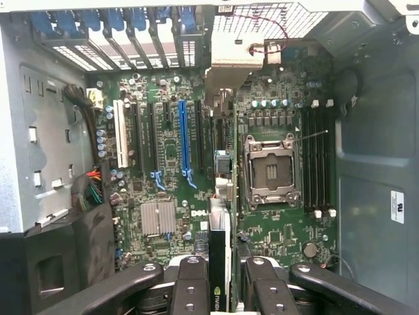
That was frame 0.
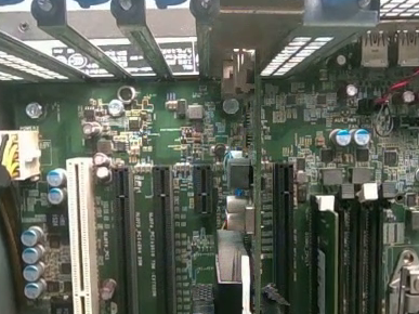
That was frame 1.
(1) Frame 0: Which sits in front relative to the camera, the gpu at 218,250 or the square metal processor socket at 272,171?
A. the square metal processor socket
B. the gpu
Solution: B
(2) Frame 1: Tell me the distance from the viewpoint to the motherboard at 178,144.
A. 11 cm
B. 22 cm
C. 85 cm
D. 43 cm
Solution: B
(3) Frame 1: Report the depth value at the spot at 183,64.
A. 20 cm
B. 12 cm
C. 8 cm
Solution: A
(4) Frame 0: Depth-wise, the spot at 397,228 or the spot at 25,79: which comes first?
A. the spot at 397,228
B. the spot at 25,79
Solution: B
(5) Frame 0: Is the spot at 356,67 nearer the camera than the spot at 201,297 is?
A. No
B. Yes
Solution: A
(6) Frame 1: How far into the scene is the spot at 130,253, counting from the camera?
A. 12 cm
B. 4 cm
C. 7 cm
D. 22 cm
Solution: D
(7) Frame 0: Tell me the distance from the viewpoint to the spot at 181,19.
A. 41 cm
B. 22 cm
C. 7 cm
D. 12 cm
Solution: B
